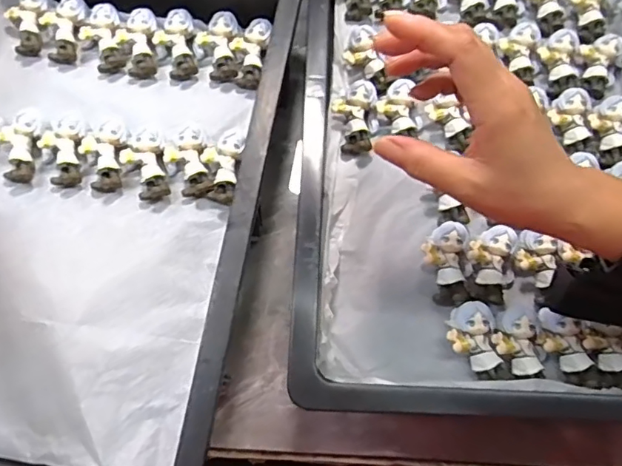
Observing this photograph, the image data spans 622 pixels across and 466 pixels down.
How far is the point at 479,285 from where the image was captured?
404mm

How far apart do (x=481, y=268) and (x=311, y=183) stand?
156mm

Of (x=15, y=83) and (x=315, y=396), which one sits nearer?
(x=315, y=396)

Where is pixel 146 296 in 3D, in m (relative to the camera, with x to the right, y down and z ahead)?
(-0.126, 0.050, 0.394)

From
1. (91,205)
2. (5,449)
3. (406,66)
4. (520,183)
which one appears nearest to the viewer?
(520,183)

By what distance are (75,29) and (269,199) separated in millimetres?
233

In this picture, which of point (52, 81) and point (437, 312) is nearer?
point (437, 312)

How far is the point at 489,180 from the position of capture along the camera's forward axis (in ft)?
0.935

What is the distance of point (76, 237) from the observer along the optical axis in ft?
1.332

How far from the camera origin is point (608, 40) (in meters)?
0.451

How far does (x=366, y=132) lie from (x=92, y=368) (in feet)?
0.933

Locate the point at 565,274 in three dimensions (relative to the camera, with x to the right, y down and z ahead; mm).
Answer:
(171, 28, 348)

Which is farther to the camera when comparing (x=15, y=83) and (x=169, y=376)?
(x=15, y=83)

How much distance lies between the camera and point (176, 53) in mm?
464

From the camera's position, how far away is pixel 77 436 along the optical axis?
0.353 meters

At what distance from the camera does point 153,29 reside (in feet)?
1.525

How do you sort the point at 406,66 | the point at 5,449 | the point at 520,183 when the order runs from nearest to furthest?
the point at 520,183
the point at 406,66
the point at 5,449

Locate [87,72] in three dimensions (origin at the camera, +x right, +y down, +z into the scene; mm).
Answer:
(-202, -143, 469)

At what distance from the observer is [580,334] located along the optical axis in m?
0.379

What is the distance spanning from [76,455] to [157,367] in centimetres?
7.8

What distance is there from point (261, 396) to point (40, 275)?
0.628ft

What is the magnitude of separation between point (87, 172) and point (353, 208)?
0.226m

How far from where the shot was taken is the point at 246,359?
396 millimetres
